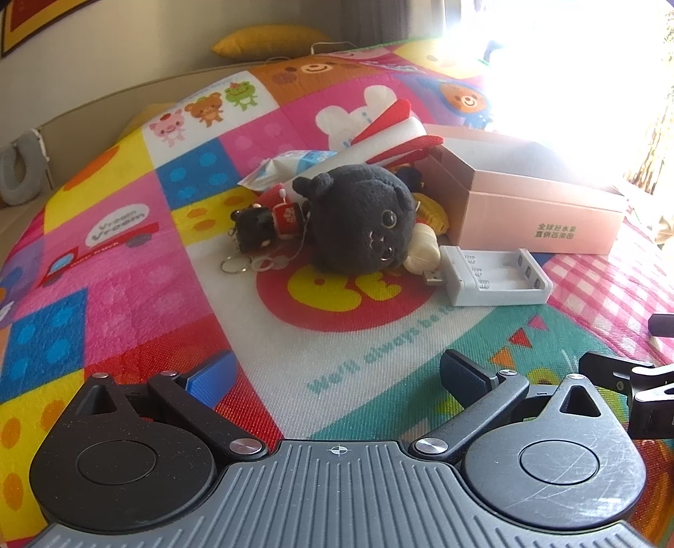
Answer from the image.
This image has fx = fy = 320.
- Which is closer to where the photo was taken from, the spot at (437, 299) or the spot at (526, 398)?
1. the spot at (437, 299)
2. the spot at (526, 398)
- 2
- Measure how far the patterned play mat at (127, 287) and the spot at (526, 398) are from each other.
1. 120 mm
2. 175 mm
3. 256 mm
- 3
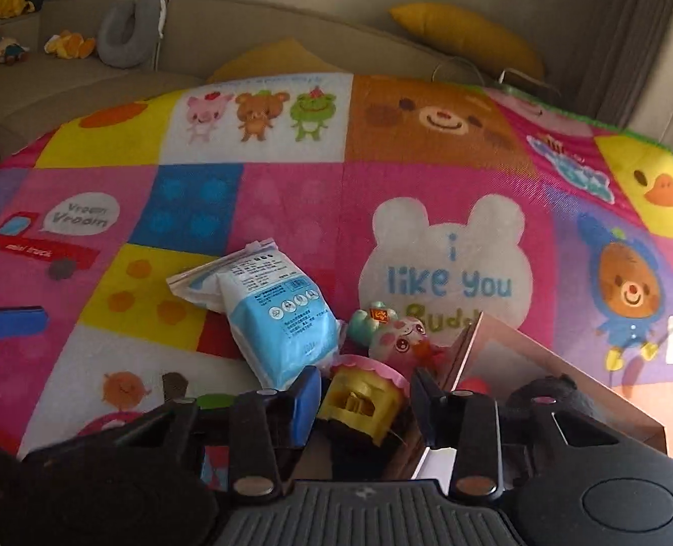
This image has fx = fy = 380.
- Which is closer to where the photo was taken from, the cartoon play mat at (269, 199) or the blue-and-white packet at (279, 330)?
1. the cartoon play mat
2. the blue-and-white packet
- 2
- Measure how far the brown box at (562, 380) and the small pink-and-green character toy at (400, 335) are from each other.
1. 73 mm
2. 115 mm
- 2
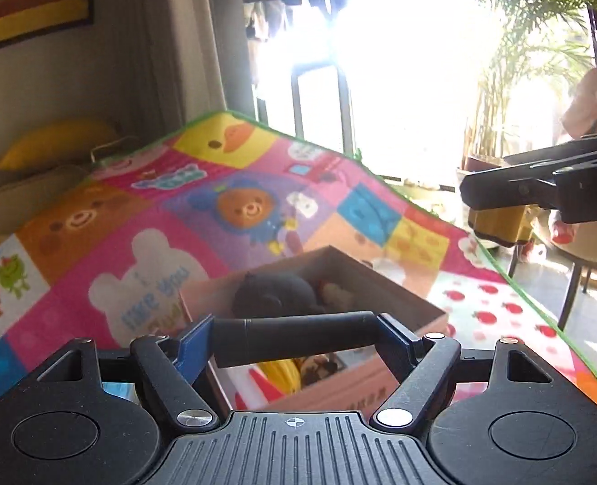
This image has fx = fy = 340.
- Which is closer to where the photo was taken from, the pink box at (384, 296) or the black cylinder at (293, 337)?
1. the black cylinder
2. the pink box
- 1
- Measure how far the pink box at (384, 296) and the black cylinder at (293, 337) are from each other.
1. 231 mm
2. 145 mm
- 1
